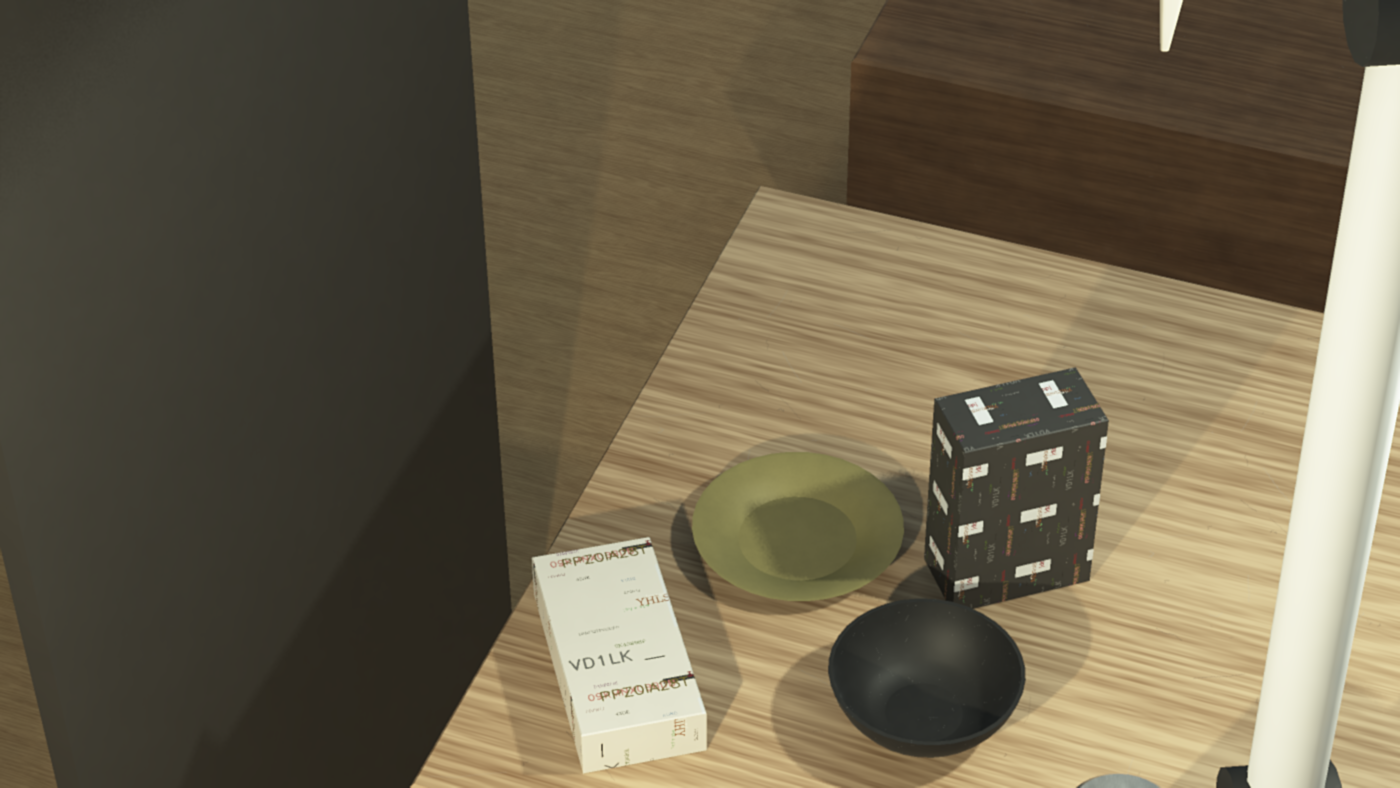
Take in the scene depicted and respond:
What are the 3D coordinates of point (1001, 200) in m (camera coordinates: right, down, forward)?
(0.349, -0.224, 3.372)

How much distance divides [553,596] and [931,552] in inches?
10.84

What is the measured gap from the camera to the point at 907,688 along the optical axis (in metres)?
2.015

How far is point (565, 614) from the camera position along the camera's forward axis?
2021 mm

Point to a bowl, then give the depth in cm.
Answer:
(926, 676), 202.2 cm

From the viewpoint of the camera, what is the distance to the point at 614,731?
1.944m

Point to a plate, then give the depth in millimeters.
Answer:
(798, 526), 2133 millimeters

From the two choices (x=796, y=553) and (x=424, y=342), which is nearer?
(x=796, y=553)

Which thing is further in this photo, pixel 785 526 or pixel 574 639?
pixel 785 526

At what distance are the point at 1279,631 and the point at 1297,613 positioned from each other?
0.026 metres

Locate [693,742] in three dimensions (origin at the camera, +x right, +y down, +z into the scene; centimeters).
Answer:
(-0.4, 23.5, 197.0)

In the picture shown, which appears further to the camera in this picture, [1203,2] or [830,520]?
[1203,2]

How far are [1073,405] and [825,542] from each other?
228 mm

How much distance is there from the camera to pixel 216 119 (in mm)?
2045

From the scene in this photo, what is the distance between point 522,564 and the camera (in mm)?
3235

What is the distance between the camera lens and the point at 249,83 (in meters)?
2.081

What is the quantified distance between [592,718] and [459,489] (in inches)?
30.61

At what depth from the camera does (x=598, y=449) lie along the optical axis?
11.063 ft

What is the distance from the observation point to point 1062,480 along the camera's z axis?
6.609 feet
